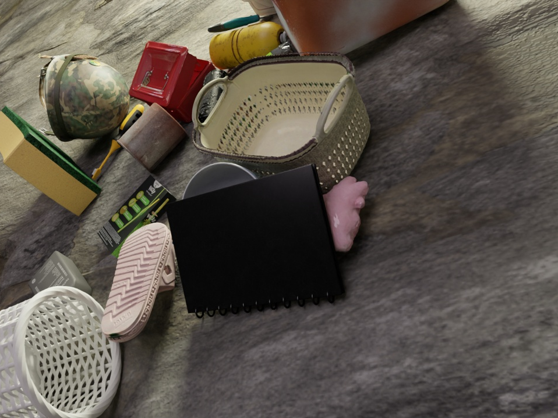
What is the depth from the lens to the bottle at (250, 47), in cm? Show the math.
Opposite edges: (208, 52), (283, 31)
True span across the line of sight ≈ 14.6 cm
Apparent span = √((283 - 208)² + (52 - 31)²) = 78 px
Focal length ≈ 530 px
Distance from the camera = focal length · true span / apparent span = 530 · 14.6 / 78 = 99.2 cm
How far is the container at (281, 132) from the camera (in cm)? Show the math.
Opposite edges: (193, 123), (370, 123)
True span across the line of sight ≈ 25.6 cm
Apparent span = 370 - 193 = 177 px
Distance from the camera = focal length · true span / apparent span = 530 · 25.6 / 177 = 76.7 cm
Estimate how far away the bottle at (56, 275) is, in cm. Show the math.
Opposite edges: (28, 284), (89, 284)
True span across the line of sight ≈ 10.8 cm
Apparent span = 89 - 28 = 61 px
Distance from the camera = focal length · true span / apparent span = 530 · 10.8 / 61 = 93.8 cm
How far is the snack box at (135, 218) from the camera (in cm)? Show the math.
Opposite edges: (164, 186), (107, 248)
True span across the line of sight ≈ 15.3 cm
Apparent span = √((164 - 107)² + (248 - 186)²) = 84 px
Distance from the camera = focal length · true span / apparent span = 530 · 15.3 / 84 = 96.5 cm
